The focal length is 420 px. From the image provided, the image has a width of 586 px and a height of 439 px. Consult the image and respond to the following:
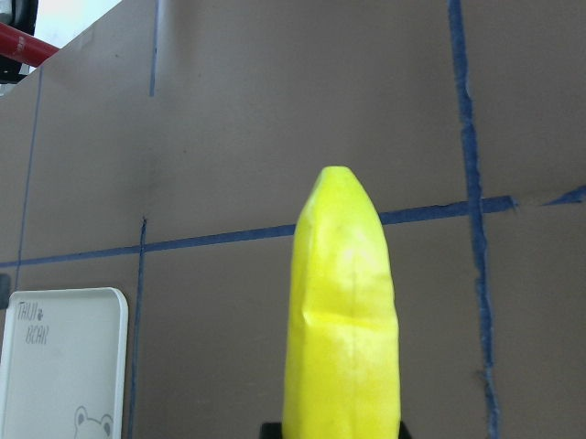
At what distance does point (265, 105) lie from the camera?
43.2cm

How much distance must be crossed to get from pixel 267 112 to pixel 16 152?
0.711m

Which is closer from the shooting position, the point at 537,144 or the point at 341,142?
the point at 537,144

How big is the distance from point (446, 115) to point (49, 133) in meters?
0.733

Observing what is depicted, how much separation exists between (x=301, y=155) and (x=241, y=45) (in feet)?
0.551

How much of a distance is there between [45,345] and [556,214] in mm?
708

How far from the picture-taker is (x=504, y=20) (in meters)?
0.295

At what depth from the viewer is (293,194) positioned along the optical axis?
0.392 metres

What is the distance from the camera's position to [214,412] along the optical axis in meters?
0.414

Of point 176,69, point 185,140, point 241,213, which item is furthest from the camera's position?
point 176,69

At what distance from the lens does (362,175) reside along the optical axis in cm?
34.9

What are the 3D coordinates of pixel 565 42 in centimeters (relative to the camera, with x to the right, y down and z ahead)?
(17.3, -11.2, 26.9)

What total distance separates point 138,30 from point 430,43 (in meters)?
0.465

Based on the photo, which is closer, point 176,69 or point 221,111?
point 221,111

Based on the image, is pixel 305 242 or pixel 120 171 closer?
pixel 305 242

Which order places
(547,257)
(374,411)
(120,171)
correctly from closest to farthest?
(374,411), (547,257), (120,171)

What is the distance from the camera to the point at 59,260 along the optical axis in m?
0.675

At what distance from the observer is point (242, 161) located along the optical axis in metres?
0.442

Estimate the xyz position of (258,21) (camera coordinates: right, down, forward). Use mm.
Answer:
(-38, -213, 457)

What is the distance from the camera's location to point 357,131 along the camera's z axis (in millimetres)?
357

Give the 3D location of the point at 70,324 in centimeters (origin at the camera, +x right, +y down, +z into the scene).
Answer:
(-32.7, 15.5, 61.8)

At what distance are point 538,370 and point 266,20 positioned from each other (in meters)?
0.400

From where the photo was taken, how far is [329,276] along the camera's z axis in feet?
0.362
